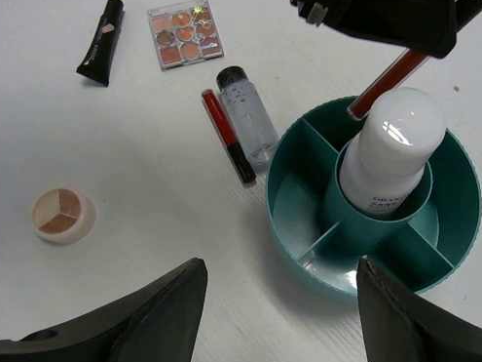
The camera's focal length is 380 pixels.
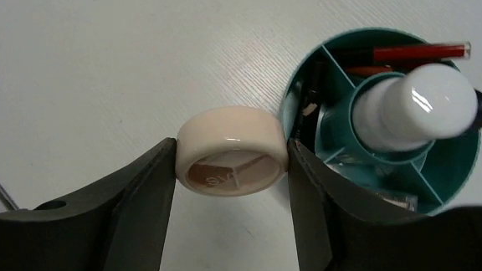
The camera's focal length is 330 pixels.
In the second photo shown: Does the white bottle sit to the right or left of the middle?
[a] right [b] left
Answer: [a]
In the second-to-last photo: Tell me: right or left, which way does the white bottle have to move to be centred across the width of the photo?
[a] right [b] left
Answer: [b]
